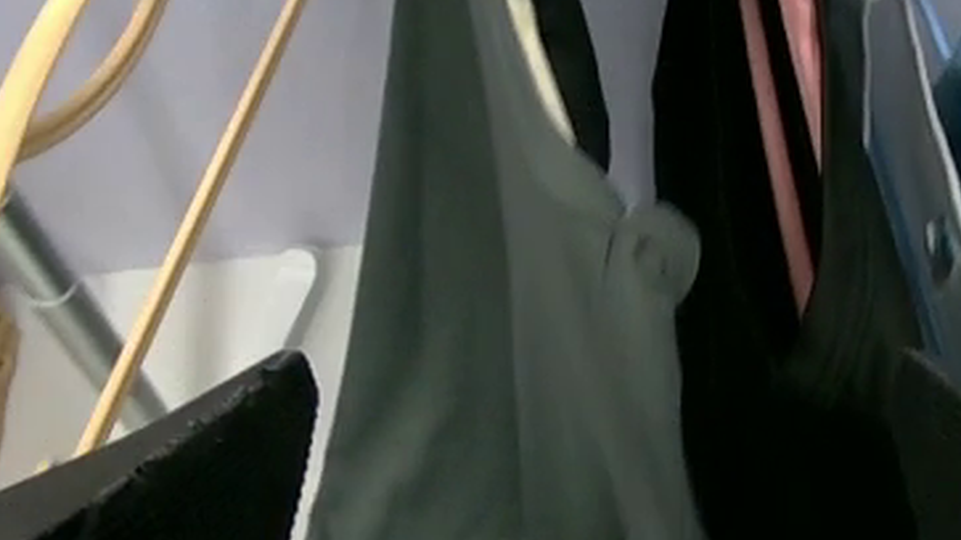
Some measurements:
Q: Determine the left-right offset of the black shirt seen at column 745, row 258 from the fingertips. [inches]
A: 1.9 to the right
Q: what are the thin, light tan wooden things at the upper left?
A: clothes hangers
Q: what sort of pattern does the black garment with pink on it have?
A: pink stripes
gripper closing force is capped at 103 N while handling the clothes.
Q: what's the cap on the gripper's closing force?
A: the closing force is capped at 103 N.
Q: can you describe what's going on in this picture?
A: several pieces of clothing are hanging close together in front of a pale wall, with light wooden hangers and a grey metal pole on the left. a greyish green garment hangs in the middle, with darker clothes to its right. the black tips of a gripper poke in from the lower edges.
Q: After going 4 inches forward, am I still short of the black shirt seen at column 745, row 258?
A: Yes
